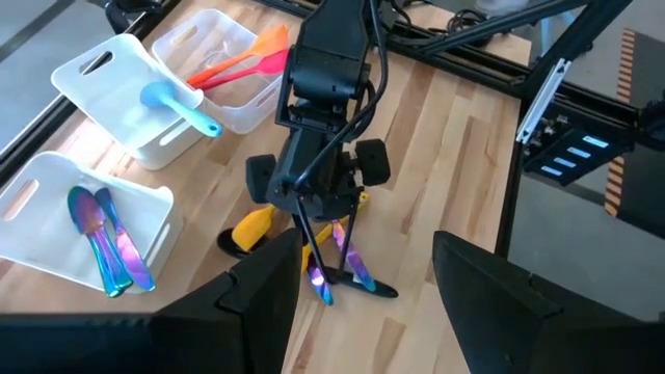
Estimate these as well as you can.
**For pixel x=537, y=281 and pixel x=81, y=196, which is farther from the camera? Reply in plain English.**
Pixel x=81, y=196 is more distant.

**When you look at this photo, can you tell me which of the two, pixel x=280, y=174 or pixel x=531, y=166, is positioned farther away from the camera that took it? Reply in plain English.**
That's pixel x=531, y=166.

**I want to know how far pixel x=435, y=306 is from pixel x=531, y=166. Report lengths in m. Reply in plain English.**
My estimate is 0.512 meters.

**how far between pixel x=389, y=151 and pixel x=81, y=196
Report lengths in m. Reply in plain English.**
About 0.475 meters apart.

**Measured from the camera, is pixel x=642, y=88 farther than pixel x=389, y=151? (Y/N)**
Y

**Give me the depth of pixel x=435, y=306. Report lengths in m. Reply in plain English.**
About 0.487 meters from the camera.

